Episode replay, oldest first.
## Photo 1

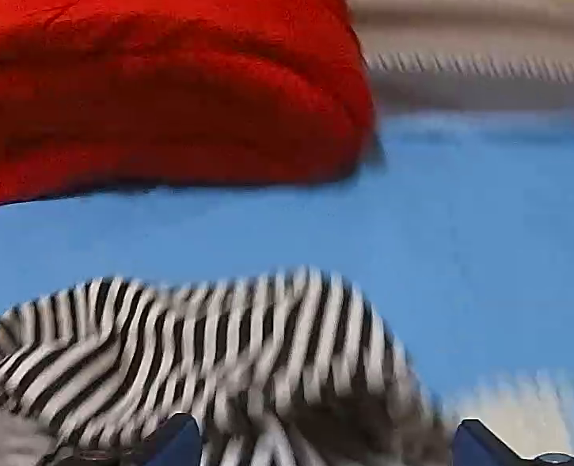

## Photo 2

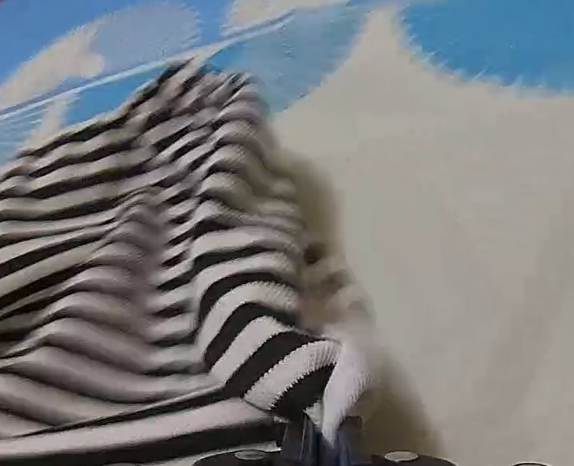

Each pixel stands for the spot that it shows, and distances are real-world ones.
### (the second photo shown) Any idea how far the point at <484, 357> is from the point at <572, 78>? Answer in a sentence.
Going straight from the point at <484, 357> to the point at <572, 78> covers 20.2 cm.

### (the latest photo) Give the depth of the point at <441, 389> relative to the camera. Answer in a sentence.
The camera sees the point at <441, 389> at a depth of 23.1 cm.

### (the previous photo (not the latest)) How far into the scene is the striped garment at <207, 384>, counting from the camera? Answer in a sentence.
From the lens, the striped garment at <207, 384> is about 31.7 cm away.

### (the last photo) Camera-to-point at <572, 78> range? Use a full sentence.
The distance between the camera and the point at <572, 78> comes out to 33.1 cm.

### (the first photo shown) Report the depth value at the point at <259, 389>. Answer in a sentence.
The point at <259, 389> lies at roughly 30.1 cm from the camera.

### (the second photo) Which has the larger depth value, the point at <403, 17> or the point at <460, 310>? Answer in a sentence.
Given the point at <403, 17> and the point at <460, 310>, the farther one from the lens is the point at <403, 17>.

